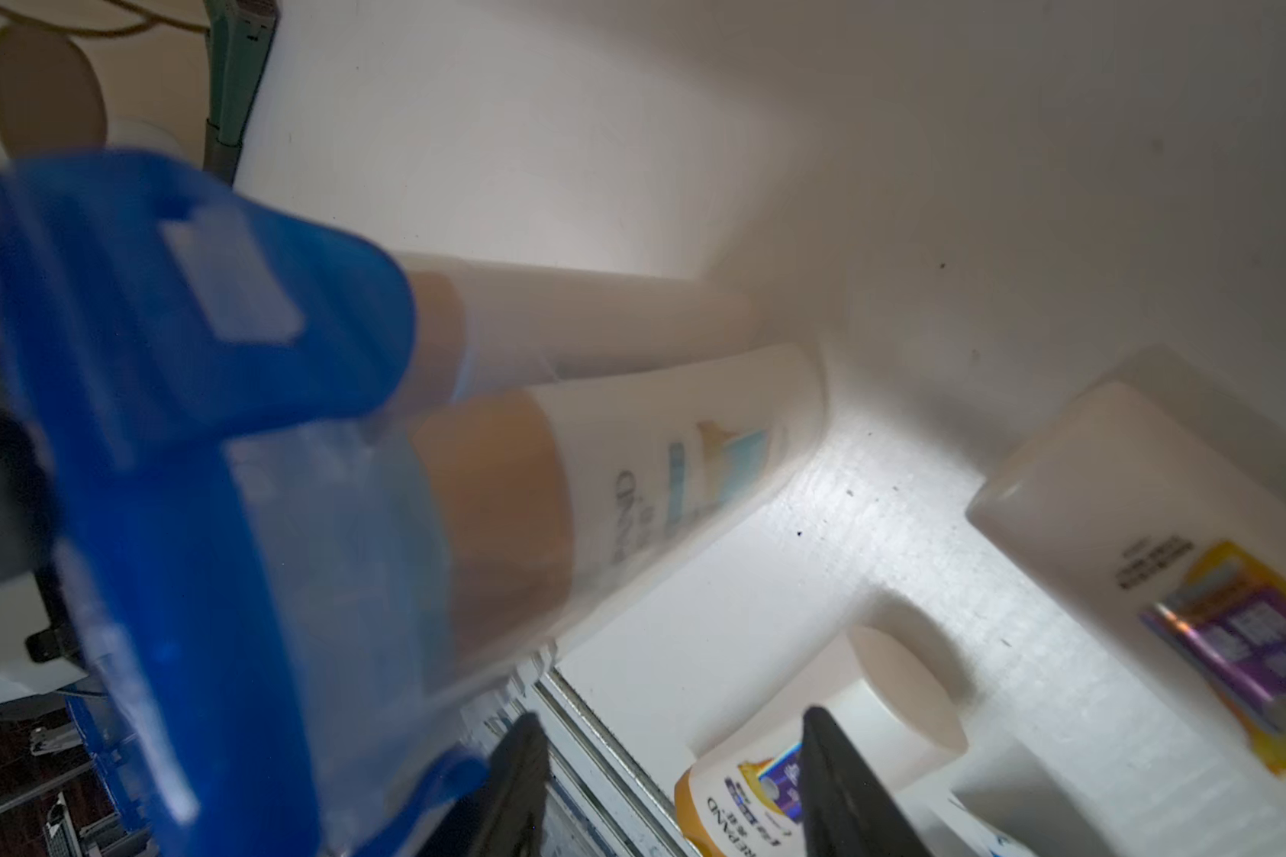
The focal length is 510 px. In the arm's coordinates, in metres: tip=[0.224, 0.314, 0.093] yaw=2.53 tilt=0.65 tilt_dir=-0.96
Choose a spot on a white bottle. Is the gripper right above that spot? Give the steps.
White bottle: pixel (1213, 589)
Going straight down, the gripper lands at: (825, 561)
Offset right in the image ≈ 0.078 m
Offset up in the image ≈ 0.027 m (measured parallel to the ground, though from here the point appears below the landing spot)
Image right, in the arm's axes = (cos(yaw), sin(yaw)) = (cos(2.53), sin(2.53)) = (-0.819, 0.574)
Image up, in the arm's axes = (-sin(yaw), cos(yaw)) = (-0.574, -0.819)
Move = offset right · image right + offset up · image up = 0.078 · (-0.819, 0.574) + 0.027 · (-0.574, -0.819) = (-0.079, 0.023) m
Target = tip + move = (0.224, 0.314) + (-0.079, 0.023) = (0.145, 0.337) m
Distance to move = √((-0.079)² + 0.023²) = 0.082 m
Lined up (within 0.02 m)? 0.082 ≥ 0.02, so no
